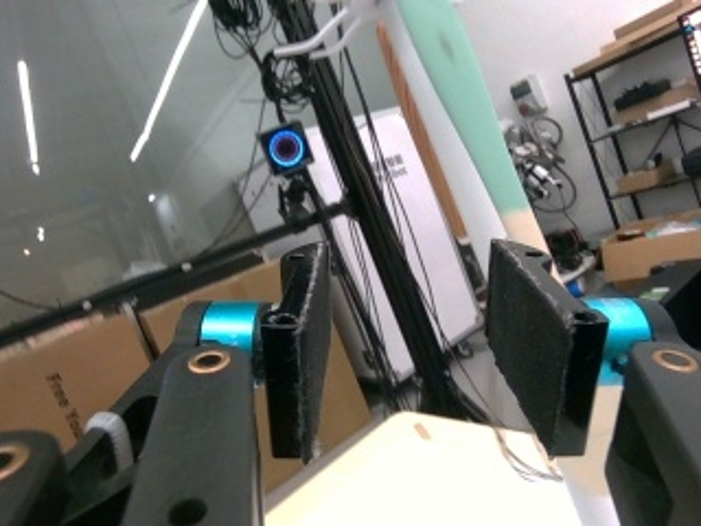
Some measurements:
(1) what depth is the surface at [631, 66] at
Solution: about 8.8 ft
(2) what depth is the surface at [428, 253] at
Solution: about 8.6 ft
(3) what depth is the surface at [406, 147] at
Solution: about 8.3 ft
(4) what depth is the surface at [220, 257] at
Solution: about 4.3 ft
